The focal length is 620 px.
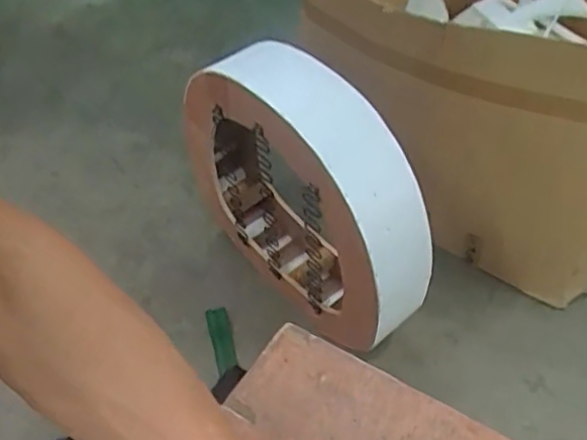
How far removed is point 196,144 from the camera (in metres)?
1.502

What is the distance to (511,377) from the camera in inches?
58.60

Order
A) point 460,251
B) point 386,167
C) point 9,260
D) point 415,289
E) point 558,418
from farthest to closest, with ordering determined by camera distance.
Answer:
point 460,251 > point 558,418 > point 415,289 > point 386,167 > point 9,260

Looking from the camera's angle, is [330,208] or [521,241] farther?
[521,241]

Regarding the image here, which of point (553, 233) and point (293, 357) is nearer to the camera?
point (293, 357)

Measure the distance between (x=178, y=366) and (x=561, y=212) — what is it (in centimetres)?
126.8

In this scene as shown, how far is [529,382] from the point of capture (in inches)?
57.91

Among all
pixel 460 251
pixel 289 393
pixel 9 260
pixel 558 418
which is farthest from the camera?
pixel 460 251

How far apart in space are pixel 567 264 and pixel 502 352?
0.268 metres

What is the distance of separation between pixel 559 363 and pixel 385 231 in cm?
71.1

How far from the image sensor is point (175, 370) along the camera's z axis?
360 mm

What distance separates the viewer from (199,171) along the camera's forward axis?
61.99 inches

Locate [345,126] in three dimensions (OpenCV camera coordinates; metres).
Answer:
(0.090, -0.164, 1.083)

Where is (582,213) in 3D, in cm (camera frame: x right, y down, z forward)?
(66.7, -1.5, 142.3)

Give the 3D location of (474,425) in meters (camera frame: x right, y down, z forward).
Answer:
(0.172, 0.196, 0.587)

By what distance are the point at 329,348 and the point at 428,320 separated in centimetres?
96.7

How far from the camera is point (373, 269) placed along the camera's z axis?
3.735ft

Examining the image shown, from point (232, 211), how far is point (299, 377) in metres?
0.986

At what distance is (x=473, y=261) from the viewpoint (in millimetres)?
1618

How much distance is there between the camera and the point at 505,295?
1587mm

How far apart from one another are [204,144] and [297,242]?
38.8 cm

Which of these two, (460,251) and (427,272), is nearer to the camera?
(427,272)

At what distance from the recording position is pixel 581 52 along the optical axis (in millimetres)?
1034
